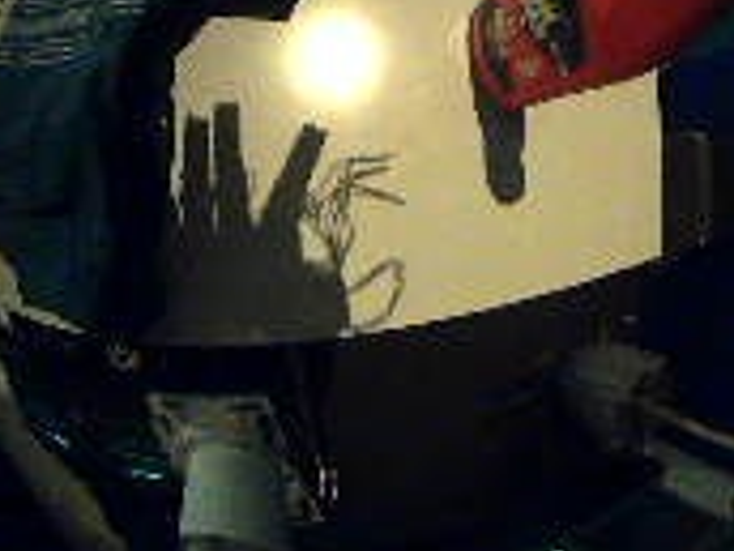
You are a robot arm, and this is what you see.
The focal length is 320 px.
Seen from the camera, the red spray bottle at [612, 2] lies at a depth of 8cm.
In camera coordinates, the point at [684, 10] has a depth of 5cm.
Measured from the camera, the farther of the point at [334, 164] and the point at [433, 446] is the point at [433, 446].
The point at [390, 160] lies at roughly 23cm from the camera.
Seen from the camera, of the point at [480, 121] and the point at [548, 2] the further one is the point at [480, 121].
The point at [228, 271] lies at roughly 24cm from the camera.
